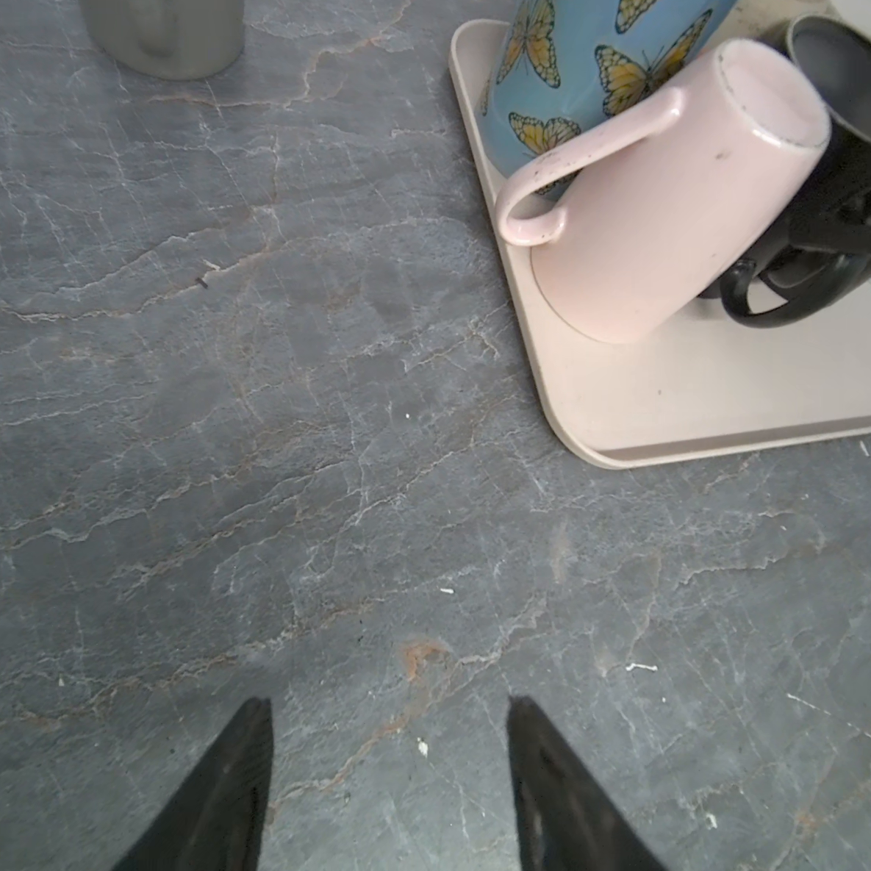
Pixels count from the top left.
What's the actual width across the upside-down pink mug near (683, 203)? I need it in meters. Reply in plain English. To fit around the upside-down pink mug near (683, 203), the fingers should spread 0.075 meters.
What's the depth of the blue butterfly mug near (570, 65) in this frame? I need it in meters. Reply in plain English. The blue butterfly mug near (570, 65) lies at roughly 0.222 meters from the camera.
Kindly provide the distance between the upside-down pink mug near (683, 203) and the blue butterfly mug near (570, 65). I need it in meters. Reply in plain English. Straight-line distance, the upside-down pink mug near (683, 203) to the blue butterfly mug near (570, 65): 0.084 meters.
